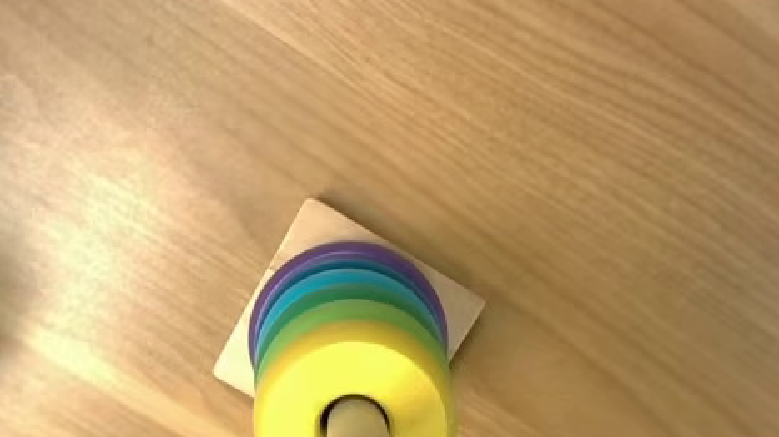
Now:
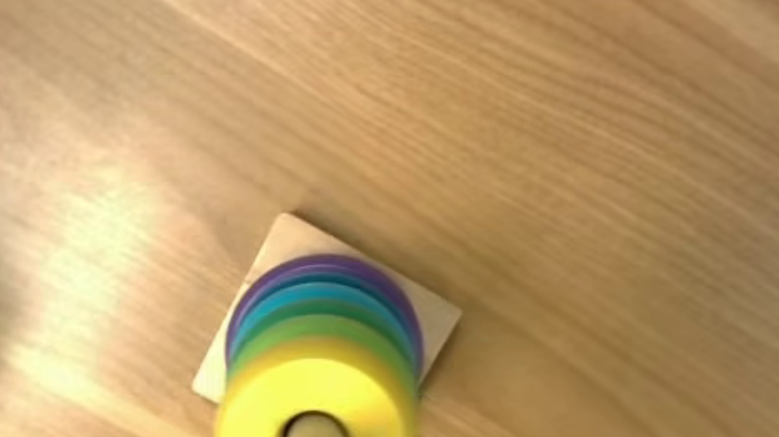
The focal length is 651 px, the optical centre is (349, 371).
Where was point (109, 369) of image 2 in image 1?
[127, 353]
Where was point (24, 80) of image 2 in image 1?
[50, 58]
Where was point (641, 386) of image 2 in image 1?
[660, 382]
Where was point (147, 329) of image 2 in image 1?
[168, 313]
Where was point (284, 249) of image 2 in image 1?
[309, 235]
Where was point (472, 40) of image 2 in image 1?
[504, 30]
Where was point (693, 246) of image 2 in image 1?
[717, 243]
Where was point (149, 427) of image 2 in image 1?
[166, 413]
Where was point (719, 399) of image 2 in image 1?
[738, 397]
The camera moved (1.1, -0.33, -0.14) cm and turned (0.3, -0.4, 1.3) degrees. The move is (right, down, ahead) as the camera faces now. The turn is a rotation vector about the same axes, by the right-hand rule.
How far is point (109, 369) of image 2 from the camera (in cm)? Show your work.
Match in image 1: (127, 353)
Lens distortion: small
With the camera's turn undone = (127, 353) rotated by (-0.3, 0.4, -1.3) degrees = (132, 361)
Parallax in x = 132 - 109 = 23 px
Pixels from centre = 132 - 349 = -217 px
Depth = (focal length * move right - pixels from centre * move ahead) / parallax = (651 * 1.1 - (-217) * (-0.14)) / 23 = (716.1 - 30.38) / 23 = 685.72 / 23 = 29.8 cm
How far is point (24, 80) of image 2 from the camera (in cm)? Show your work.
Match in image 1: (50, 58)
Lens distortion: small
With the camera's turn undone = (50, 58) rotated by (-0.3, 0.4, -1.3) degrees = (49, 70)
Parallax in x = 49 - 24 = 25 px
Pixels from centre = 49 - 349 = -300 px
Depth = (focal length * move right - pixels from centre * move ahead) / parallax = (651 * 1.1 - (-300) * (-0.14)) / 25 = (716.1 - 42) / 25 = 674.1 / 25 = 27.0 cm
